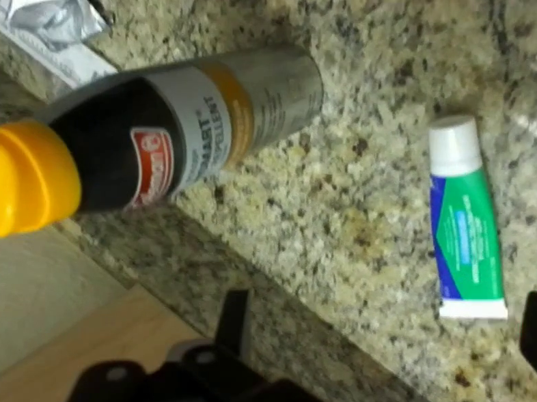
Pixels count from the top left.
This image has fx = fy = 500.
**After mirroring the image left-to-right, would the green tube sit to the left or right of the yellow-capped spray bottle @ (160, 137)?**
left

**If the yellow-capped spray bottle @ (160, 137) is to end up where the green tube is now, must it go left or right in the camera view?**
right

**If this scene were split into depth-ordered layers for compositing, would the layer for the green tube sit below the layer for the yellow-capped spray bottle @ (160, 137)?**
yes

